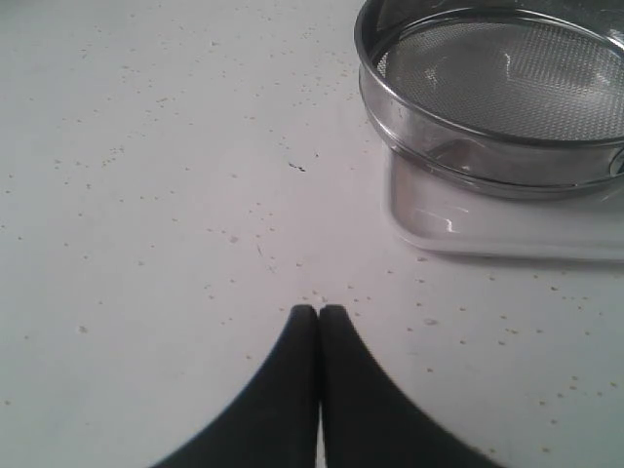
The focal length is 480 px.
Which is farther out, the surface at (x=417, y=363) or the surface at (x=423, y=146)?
the surface at (x=423, y=146)
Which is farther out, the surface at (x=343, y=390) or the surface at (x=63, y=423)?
the surface at (x=63, y=423)
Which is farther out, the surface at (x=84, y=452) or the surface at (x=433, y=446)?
the surface at (x=84, y=452)
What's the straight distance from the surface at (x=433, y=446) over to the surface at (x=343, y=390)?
around 0.8 inches
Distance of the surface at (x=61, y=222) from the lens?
around 12.0 inches
